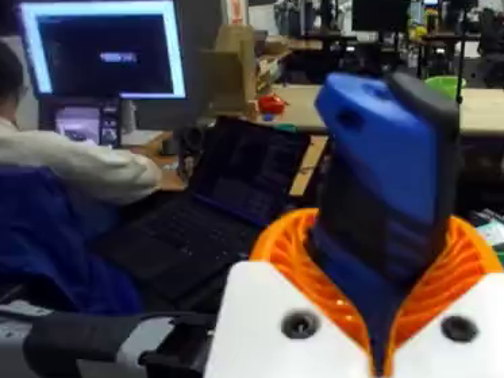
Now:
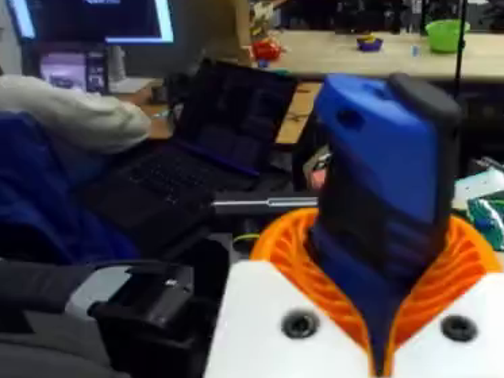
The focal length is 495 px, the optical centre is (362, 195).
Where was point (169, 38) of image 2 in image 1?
[181, 93]
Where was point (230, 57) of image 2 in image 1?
[236, 111]
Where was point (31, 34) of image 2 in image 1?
[49, 89]
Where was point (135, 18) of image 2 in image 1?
[149, 74]
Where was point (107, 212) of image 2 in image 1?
[125, 263]
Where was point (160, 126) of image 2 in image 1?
[170, 177]
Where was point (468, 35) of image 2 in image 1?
[464, 90]
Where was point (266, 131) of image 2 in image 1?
[279, 186]
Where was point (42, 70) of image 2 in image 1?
[57, 124]
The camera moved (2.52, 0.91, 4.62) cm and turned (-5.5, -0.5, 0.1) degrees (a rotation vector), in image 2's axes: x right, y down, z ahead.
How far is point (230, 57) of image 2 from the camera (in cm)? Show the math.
In image 1: (236, 111)
Lens distortion: small
Corrected for the turn = (236, 111) rotated by (5.5, 0.5, -0.1) degrees = (238, 62)
Disparity in x = 238 − 230 = 8 px, too small to triangulate
Depth ≈ 231.8 cm
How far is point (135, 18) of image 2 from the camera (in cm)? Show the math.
In image 1: (149, 74)
Lens distortion: small
Corrected for the turn = (149, 74) rotated by (5.5, 0.5, -0.1) degrees = (148, 23)
Disparity in x = 148 − 135 = 13 px
Pixels from centre = 148 − 362 = -214 px
Depth = (focal length × move right − pixels from centre × move ahead) / disparity = (495 × 2.52 − (-214) × 4.62) / 13 = (1247.4 − (-988.68)) / 13 = 2236.08 / 13 = 172.0 cm
